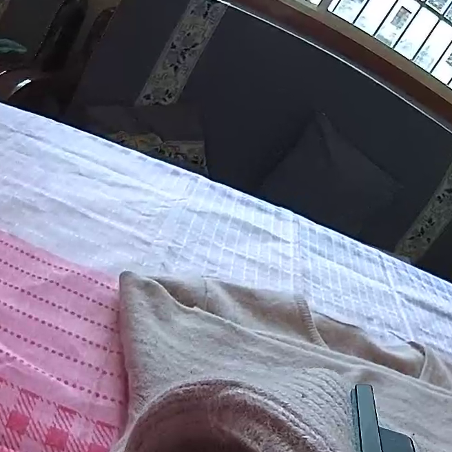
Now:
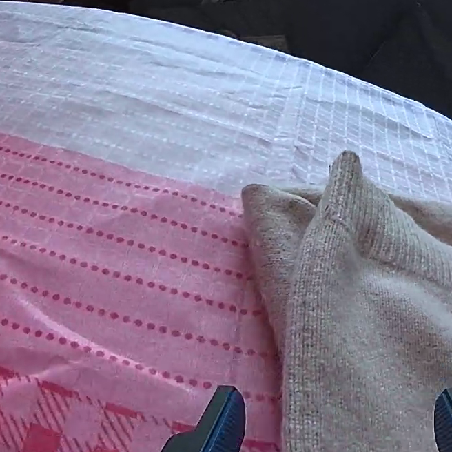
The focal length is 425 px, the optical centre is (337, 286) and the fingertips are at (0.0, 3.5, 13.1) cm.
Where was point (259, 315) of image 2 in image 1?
[120, 353]
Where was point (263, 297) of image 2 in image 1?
[122, 341]
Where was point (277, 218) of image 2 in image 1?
[136, 292]
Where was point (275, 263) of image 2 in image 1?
[131, 319]
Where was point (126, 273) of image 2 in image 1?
[42, 319]
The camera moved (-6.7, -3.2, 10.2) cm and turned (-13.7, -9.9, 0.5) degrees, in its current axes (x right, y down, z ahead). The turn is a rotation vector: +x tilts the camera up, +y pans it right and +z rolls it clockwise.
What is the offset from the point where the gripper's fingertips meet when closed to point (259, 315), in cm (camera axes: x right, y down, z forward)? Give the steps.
In image 1: (120, 353)
Lens distortion: too large to triangulate
Depth by eye ≈ 19.0 cm
Right of the camera = (x - centre x) · depth / focal length = (259 - 337) · 19.0 / 425 = -3.5 cm
Down from the camera = (y - centre y) · depth / focal length = (315 - 286) · 19.0 / 425 = 1.3 cm
From the fingertips = (right, down, depth) - fingertips = (-3.5, 1.3, 19.0) - (0.0, 3.5, 13.1) = (-3.5, -2.2, 5.9) cm
Would closing now pinch that exact spot? no
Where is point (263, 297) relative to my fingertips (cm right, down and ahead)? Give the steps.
In image 1: (122, 341)
Lens distortion: too large to triangulate
Depth by eye ≈ 18.3 cm
Right of the camera = (x - centre x) · depth / focal length = (263 - 337) · 18.3 / 425 = -3.2 cm
Down from the camera = (y - centre y) · depth / focal length = (297 - 286) · 18.3 / 425 = 0.5 cm
From the fingertips = (right, down, depth) - fingertips = (-3.2, 0.5, 18.3) - (0.0, 3.5, 13.1) = (-3.2, -3.0, 5.2) cm
Would closing now pinch that exact spot? no
